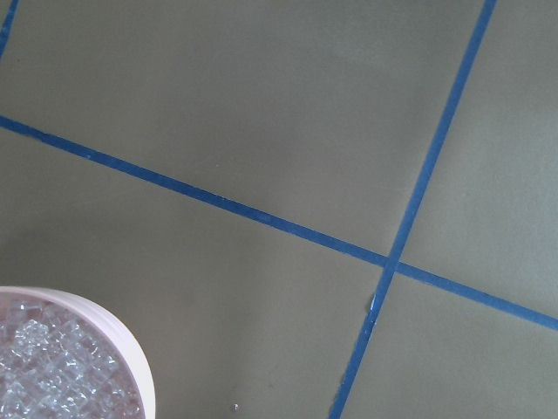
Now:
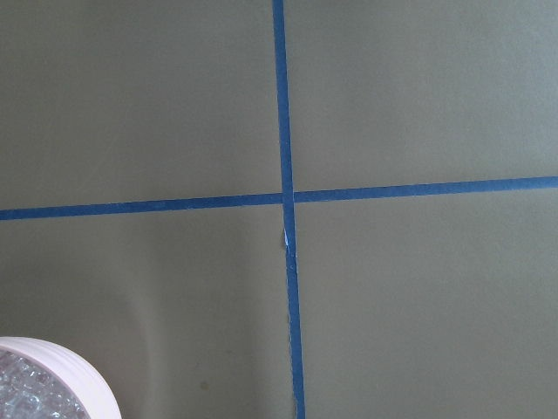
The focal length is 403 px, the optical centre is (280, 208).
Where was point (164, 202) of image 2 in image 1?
[269, 217]
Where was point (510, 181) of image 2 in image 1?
out of view
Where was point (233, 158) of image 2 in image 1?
[355, 203]
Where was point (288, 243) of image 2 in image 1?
[372, 308]
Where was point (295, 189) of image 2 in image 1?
[401, 259]
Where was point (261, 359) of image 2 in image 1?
[300, 406]
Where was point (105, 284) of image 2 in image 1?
[179, 271]
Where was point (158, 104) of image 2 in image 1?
[304, 118]
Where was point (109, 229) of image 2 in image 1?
[205, 219]
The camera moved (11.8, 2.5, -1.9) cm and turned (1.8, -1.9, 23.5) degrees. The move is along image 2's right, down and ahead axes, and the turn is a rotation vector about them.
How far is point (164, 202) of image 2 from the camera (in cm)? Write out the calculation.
Match in image 1: (269, 217)
Lens distortion: small
With the camera's turn undone = (269, 217) rotated by (-1.8, 1.9, -23.5) degrees = (289, 230)
Shift in x = 289 − 164 = 125 px
Pixels from centre = 289 − 280 = 9 px
Depth = (focal length × move right − pixels from centre × move ahead) ÷ shift = (403 × 11.8 − 9 × (-1.9)) ÷ 125 = (4755.4 − (-17.1)) ÷ 125 = 4772.5 ÷ 125 = 38.2 cm
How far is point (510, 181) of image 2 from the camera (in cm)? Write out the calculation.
Match in image 1: out of view, so can't triangulate
Depth ≈ 36.6 cm
